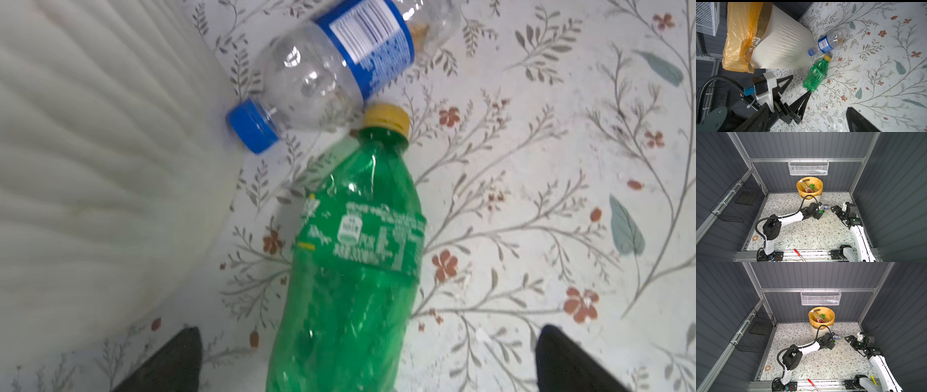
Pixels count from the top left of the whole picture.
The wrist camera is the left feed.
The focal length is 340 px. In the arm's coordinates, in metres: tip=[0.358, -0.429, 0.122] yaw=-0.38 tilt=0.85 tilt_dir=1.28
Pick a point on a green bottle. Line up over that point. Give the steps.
Green bottle: pixel (354, 269)
Spot straight below the gripper: (376, 330)
Gap right in the image ≈ -0.010 m
Gap up in the image ≈ 0.025 m
Image right, in the arm's axes = (cos(yaw), sin(yaw)) = (cos(-0.38), sin(-0.38)) = (0.929, -0.371)
Image up, in the arm's axes = (-sin(yaw), cos(yaw)) = (0.371, 0.929)
Move = gap right × image right + gap up × image up = -0.010 × (0.929, -0.371) + 0.025 × (0.371, 0.929) = (0.000, 0.027) m
Target = tip + move = (0.358, -0.429) + (0.000, 0.027) = (0.358, -0.402) m
Distance to move = √(0.000² + 0.027²) = 0.027 m
Lined up before moving (within 0.02 m)? 0.027 ≥ 0.02, so no
